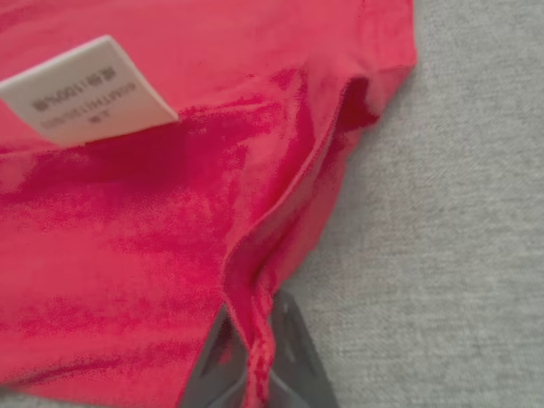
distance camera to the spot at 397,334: 0.089 meters
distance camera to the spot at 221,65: 0.162 meters
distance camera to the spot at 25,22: 0.236 meters
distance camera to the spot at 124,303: 0.104 meters
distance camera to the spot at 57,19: 0.227 meters
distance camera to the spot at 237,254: 0.095 meters
